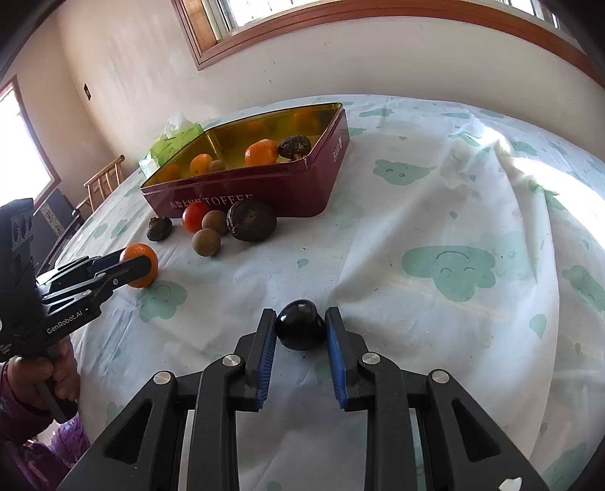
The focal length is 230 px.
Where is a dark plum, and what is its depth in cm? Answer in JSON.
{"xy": [300, 329], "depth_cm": 10.7}
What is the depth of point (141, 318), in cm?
16.3
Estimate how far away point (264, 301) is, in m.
0.14
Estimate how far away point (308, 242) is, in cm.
16.9
